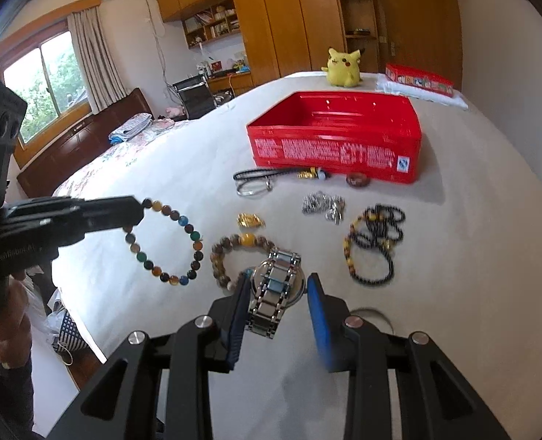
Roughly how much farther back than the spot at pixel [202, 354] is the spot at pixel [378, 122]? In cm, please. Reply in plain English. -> Along the optical axis, the spot at pixel [378, 122] lies beyond the spot at pixel [202, 354] by 33.7 cm.
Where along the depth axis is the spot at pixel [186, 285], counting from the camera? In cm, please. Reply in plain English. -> The scene depth at the spot at pixel [186, 285] is 20.7 cm.
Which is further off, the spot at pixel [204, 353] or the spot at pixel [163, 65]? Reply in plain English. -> Out of the spot at pixel [204, 353] and the spot at pixel [163, 65], the one further from the camera is the spot at pixel [163, 65].
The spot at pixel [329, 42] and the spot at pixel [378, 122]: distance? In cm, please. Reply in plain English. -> The straight-line distance between the spot at pixel [329, 42] and the spot at pixel [378, 122] is 194.2 cm.
